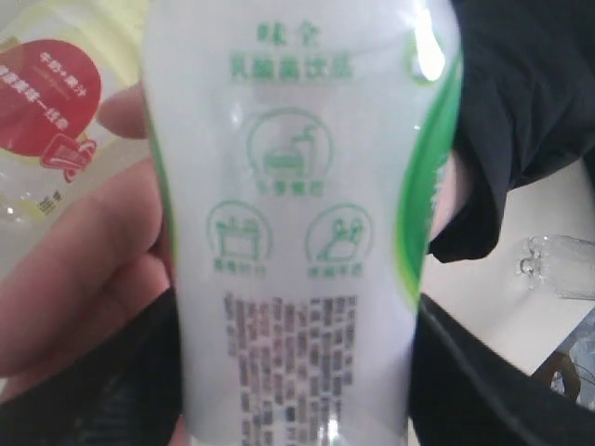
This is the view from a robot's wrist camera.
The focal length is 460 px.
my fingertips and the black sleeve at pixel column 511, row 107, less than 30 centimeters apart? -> Yes.
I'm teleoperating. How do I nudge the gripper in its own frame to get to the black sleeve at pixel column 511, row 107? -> Right 10.3 centimeters; up 3.7 centimeters; forward 12.5 centimeters.
